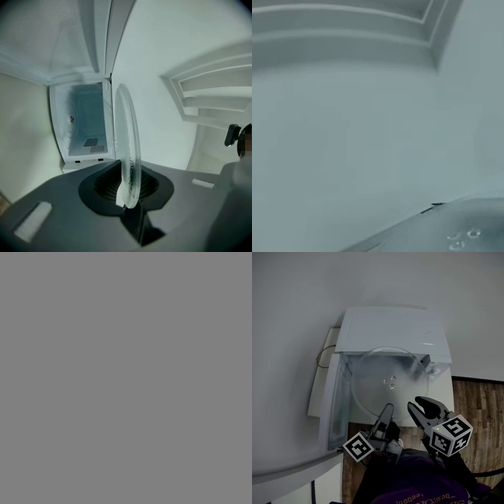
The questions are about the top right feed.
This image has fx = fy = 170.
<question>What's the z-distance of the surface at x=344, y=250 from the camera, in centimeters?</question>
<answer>Around 26.6 cm.</answer>
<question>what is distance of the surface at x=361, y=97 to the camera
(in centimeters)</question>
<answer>Approximately 71.8 cm.</answer>
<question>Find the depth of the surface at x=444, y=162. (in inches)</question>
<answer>The camera is 27.9 in from the surface at x=444, y=162.</answer>
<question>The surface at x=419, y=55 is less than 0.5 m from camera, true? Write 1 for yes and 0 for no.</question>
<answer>0</answer>
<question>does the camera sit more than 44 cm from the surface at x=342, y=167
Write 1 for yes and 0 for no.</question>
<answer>1</answer>
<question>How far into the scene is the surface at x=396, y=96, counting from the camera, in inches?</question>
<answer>Estimated at 30.2 in.</answer>
